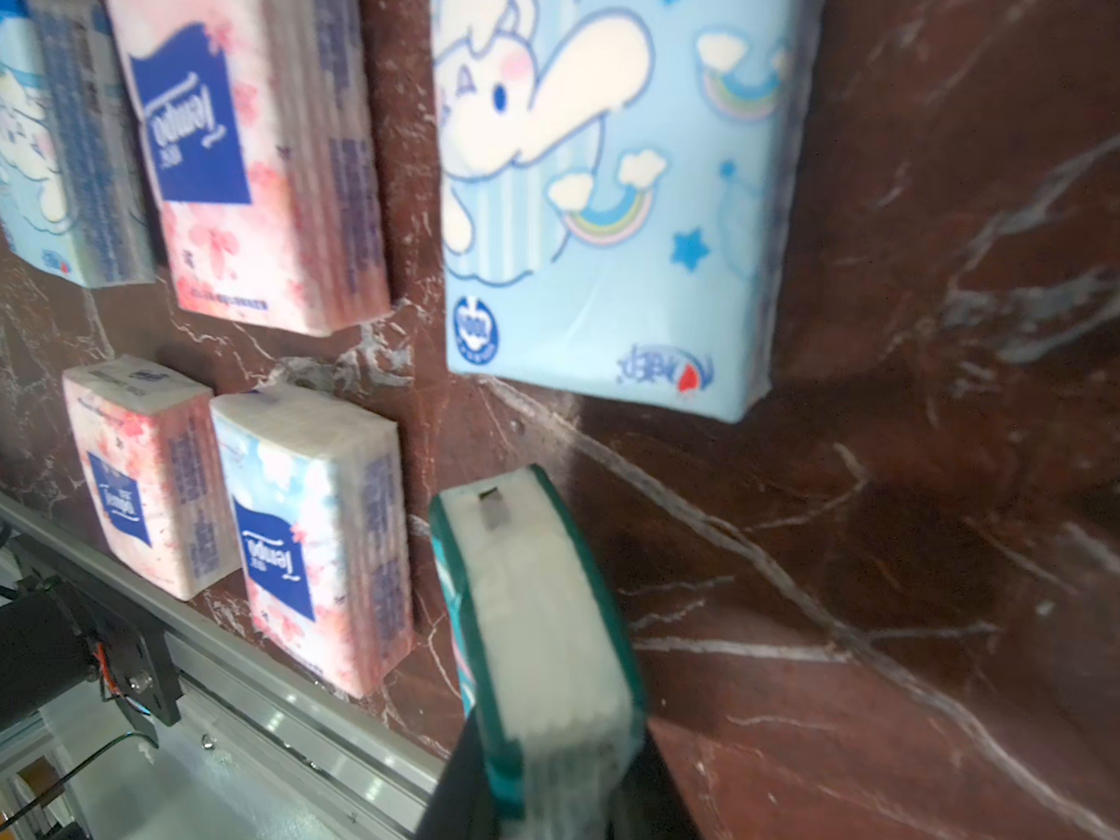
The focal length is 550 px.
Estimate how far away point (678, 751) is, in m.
0.137
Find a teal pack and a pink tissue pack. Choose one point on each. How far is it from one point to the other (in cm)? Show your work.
Teal pack: at (626, 56), depth ≈ 6.6 cm
Pink tissue pack: at (233, 15), depth ≈ 9.8 cm
Offset across the image ≈ 7.1 cm
Depth offset = 9.8 - 6.6 = 3.2 cm
Distance = sqrt(offset across the image^2 + depth offset^2) = sqrt(7.1^2 + 3.2^2) = 7.8 cm
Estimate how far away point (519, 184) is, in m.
0.078
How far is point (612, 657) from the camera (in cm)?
7.3
